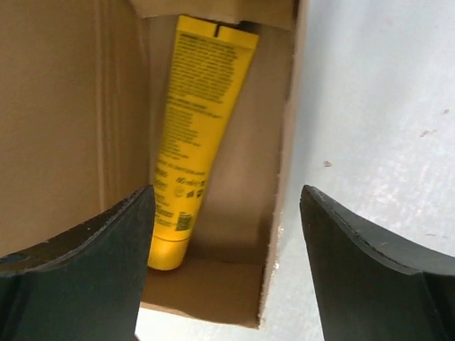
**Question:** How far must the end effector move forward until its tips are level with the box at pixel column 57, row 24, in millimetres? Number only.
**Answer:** 60

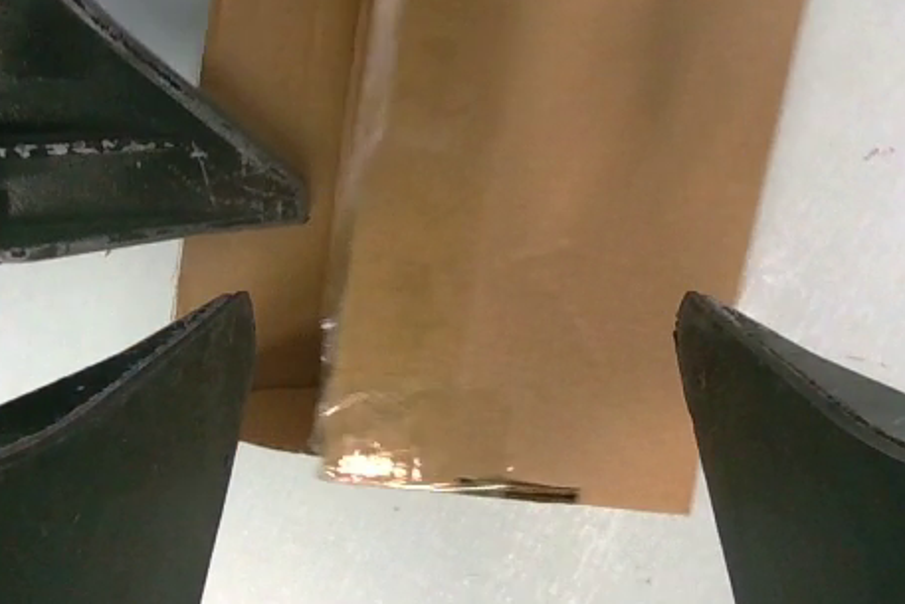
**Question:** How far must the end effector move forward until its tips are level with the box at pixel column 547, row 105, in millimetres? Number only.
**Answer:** 57

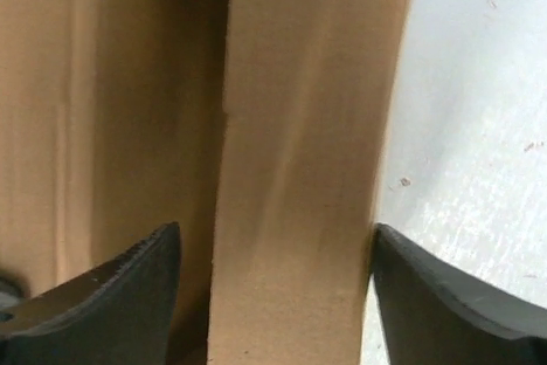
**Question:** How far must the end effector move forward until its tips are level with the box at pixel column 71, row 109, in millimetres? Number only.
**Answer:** 17

